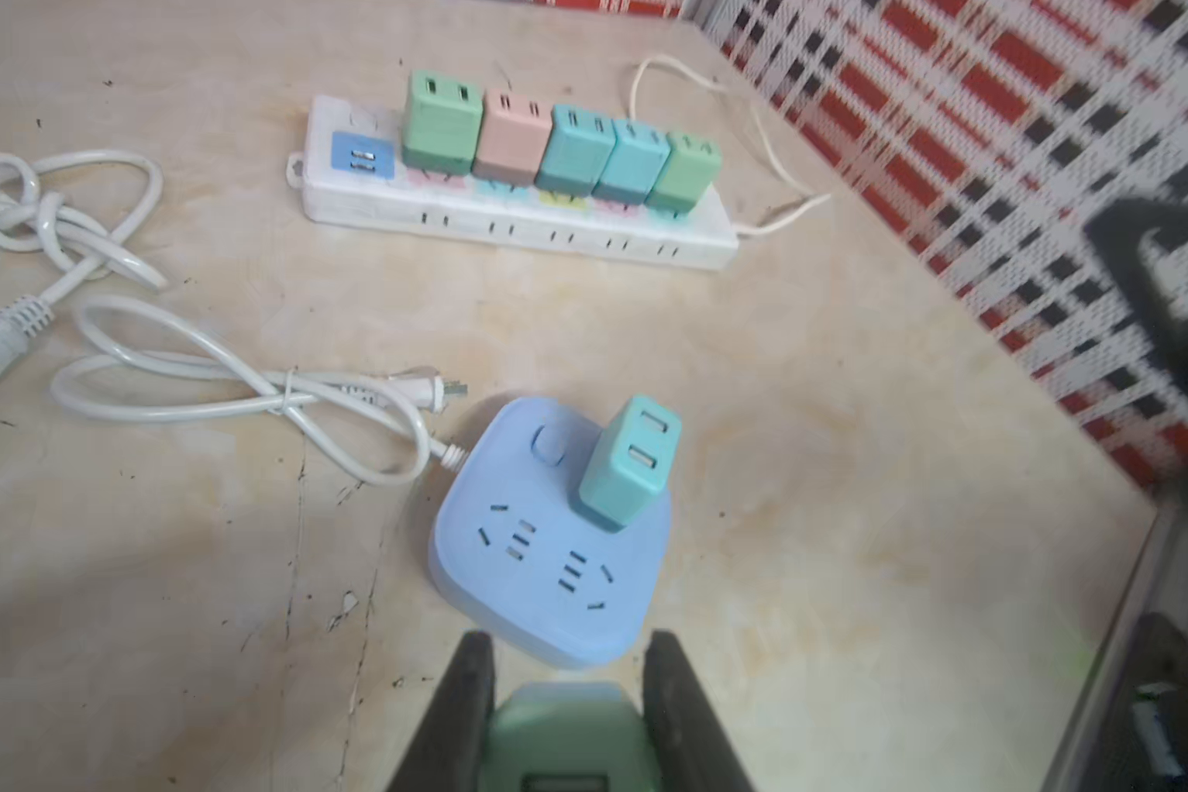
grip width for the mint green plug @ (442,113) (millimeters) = 42
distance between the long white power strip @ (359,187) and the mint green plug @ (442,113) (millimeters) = 61
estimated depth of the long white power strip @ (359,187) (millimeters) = 296
